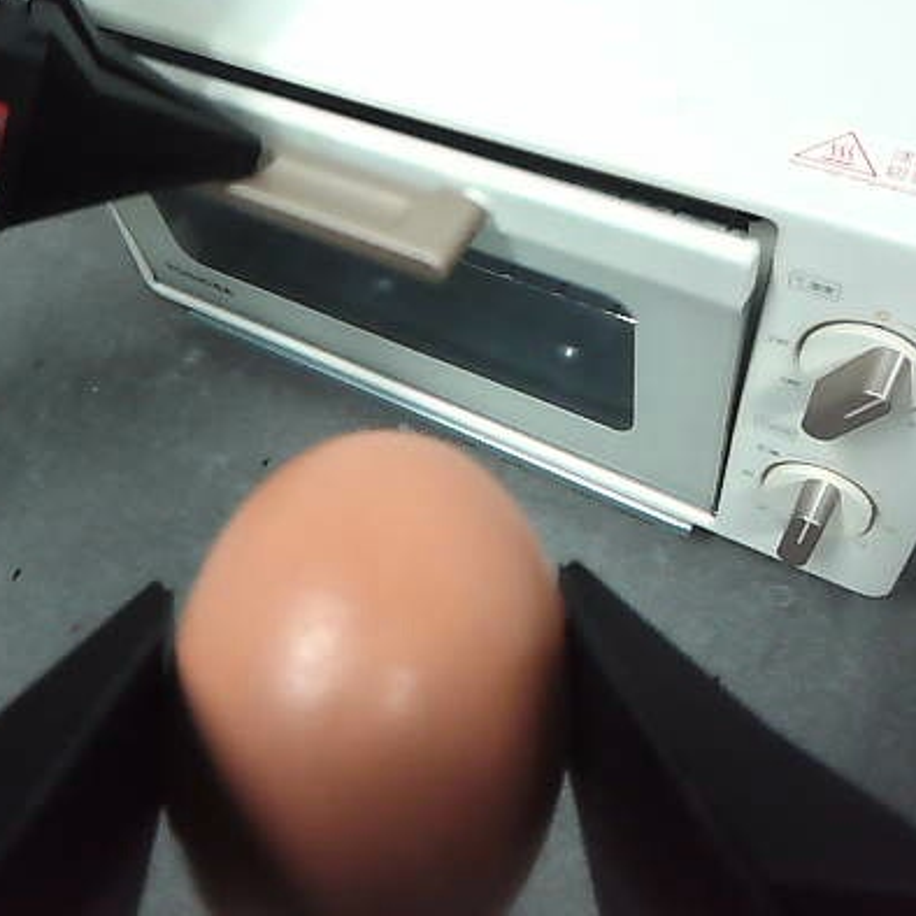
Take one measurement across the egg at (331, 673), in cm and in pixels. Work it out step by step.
Actual span ≈ 3.6 cm
Edge pixels: (177, 671), (558, 678)
Span in the image = √((558 - 177)² + (678 - 671)²) = 381 px
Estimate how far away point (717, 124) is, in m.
0.298
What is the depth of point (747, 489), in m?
0.377
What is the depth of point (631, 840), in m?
0.089
